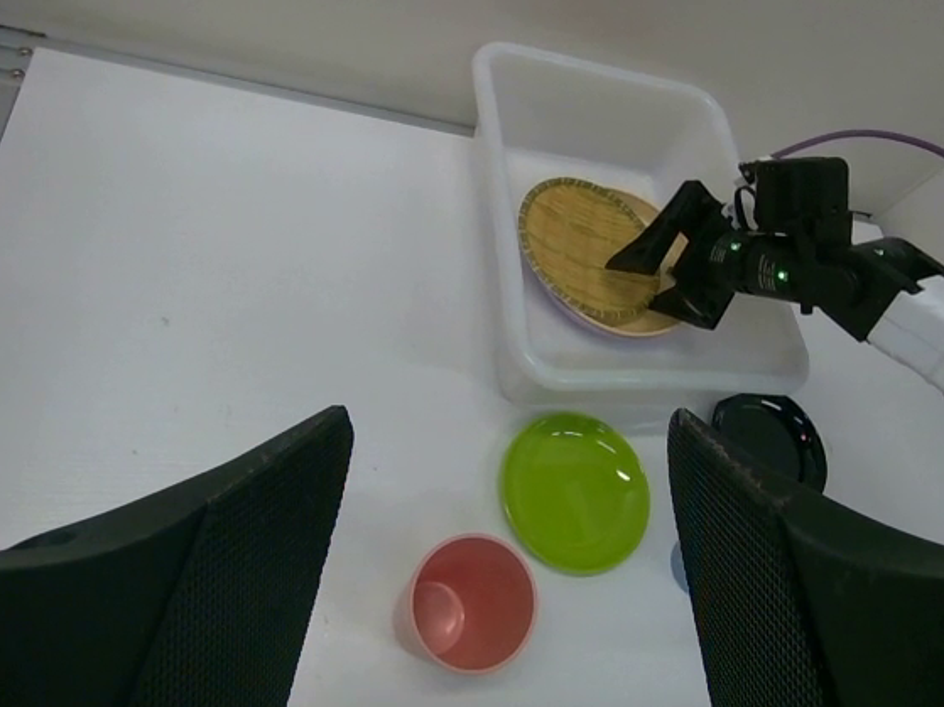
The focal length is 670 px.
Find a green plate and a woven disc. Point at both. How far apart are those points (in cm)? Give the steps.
Green plate: pixel (575, 485), depth ~ 62.6 cm
Woven disc: pixel (575, 223), depth ~ 73.4 cm
Gap in the image plane ~ 26.6 cm
Depth gap = 73.4 - 62.6 = 10.8 cm
Distance = sqrt(gap in the image plane**2 + depth gap**2) = sqrt(26.6**2 + 10.8**2) = 28.7 cm
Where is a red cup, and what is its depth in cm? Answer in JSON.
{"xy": [466, 606], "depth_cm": 50.9}
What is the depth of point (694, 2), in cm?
67.6
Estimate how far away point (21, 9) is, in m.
0.62
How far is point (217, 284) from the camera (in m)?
0.59
